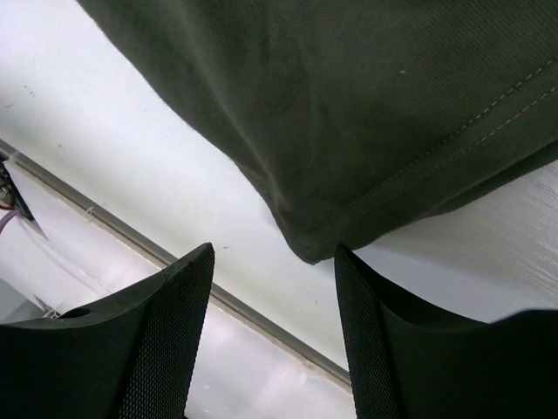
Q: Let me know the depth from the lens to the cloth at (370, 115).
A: The cloth at (370, 115) lies at roughly 11.1 centimetres from the camera.
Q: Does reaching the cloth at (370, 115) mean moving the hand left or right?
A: Horizontally, the cloth at (370, 115) is offset from the gripper to the right.
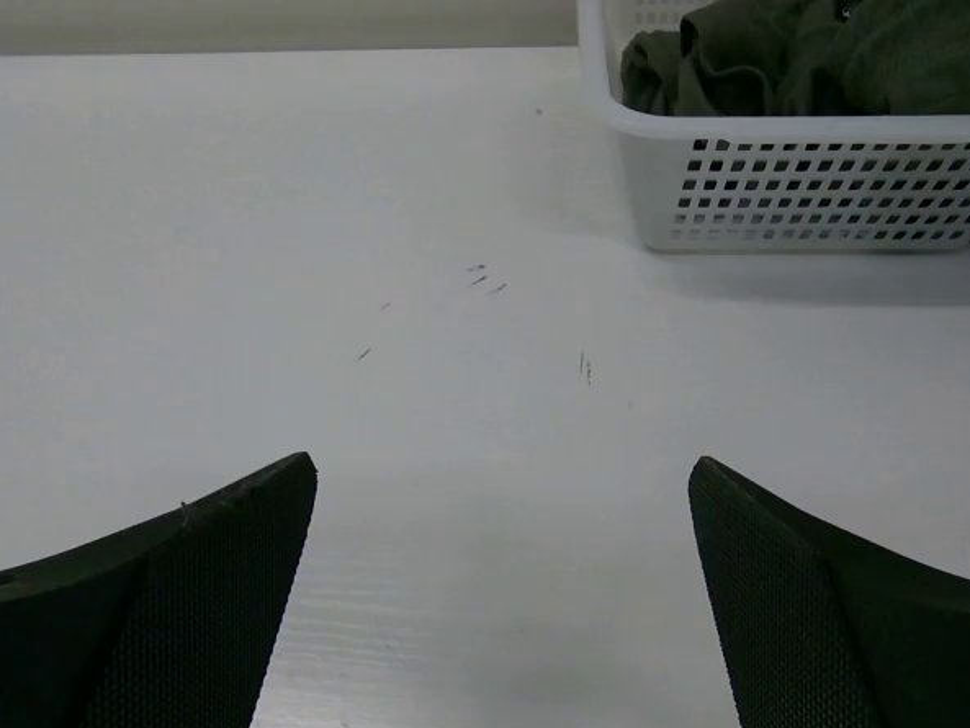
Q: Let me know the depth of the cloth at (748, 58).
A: The cloth at (748, 58) lies at roughly 35.4 centimetres from the camera.
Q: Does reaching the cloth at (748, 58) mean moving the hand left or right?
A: Horizontally, the cloth at (748, 58) is offset from the gripper to the right.
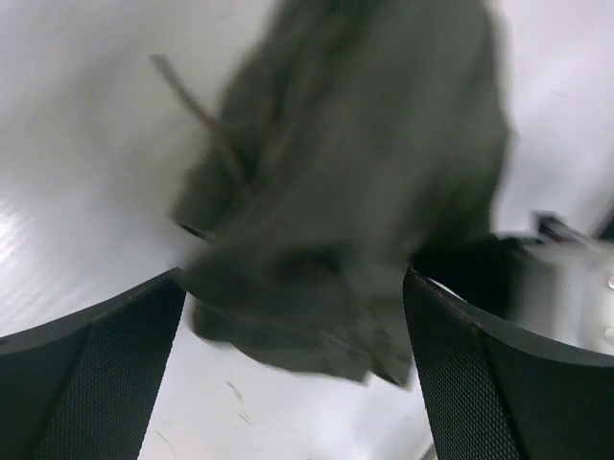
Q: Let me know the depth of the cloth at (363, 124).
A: The cloth at (363, 124) lies at roughly 21.3 centimetres from the camera.
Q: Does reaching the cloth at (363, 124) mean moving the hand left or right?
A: Horizontally, the cloth at (363, 124) is offset from the gripper to the right.
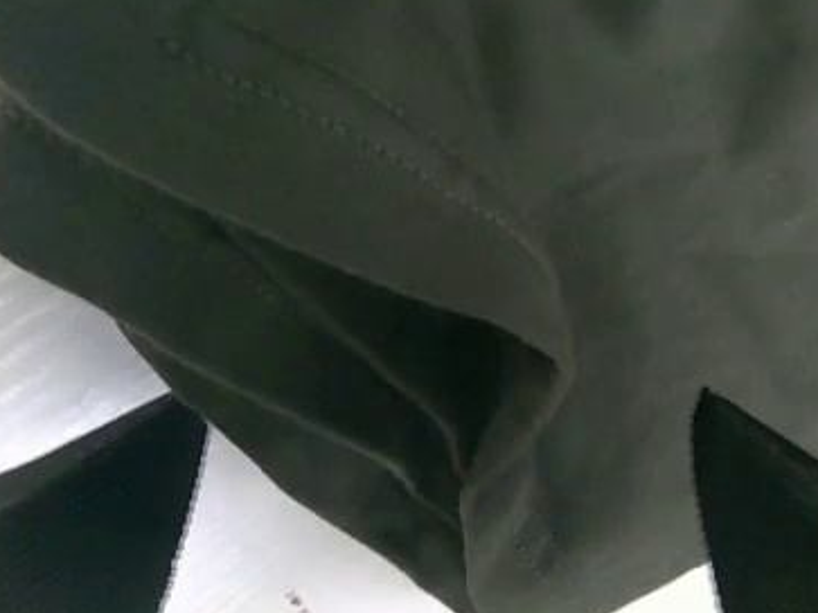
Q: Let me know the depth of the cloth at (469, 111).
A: The cloth at (469, 111) lies at roughly 17.2 centimetres from the camera.
